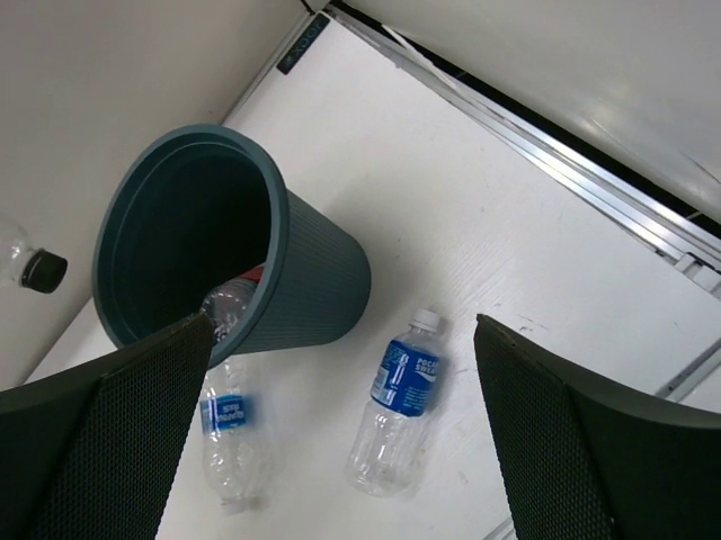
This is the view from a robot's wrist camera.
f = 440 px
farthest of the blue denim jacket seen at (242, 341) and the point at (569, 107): No blue denim jacket visible
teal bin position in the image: (304, 264)
